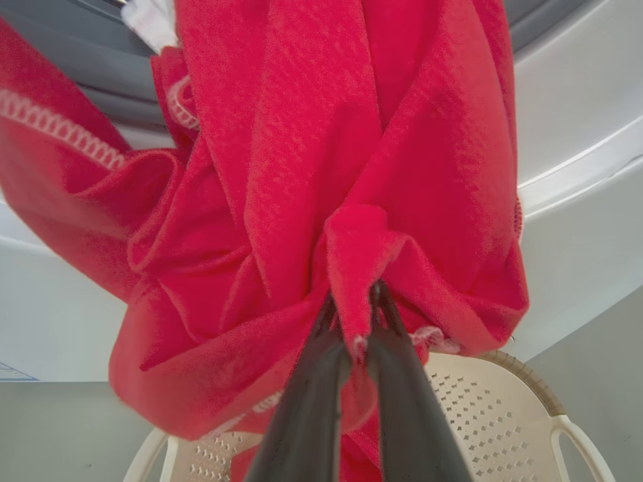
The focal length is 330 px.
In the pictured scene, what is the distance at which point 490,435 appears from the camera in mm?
238

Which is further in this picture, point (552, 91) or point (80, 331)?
point (80, 331)

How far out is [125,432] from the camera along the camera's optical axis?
1.147 ft

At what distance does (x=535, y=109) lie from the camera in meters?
0.14

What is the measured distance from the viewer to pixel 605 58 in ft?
0.41

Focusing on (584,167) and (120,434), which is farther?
(120,434)

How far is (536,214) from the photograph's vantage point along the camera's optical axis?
0.18 metres

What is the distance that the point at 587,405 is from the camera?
1.194 feet

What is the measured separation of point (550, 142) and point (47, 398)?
516mm

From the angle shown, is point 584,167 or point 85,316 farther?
point 85,316

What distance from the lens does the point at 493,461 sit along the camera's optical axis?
236 mm

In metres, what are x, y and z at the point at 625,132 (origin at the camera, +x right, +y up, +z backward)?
(0.145, 0.053, -0.139)

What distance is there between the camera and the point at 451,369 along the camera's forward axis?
0.28 m

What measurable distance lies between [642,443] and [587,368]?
0.10 metres

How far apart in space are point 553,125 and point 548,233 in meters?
0.08

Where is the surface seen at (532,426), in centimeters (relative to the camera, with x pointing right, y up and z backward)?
(14.9, -13.2, -20.7)

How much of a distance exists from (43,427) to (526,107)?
50.9cm

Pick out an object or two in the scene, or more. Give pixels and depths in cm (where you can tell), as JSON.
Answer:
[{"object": "red fabric", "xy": [331, 167]}, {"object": "basket", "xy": [498, 416], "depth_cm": 23.3}]
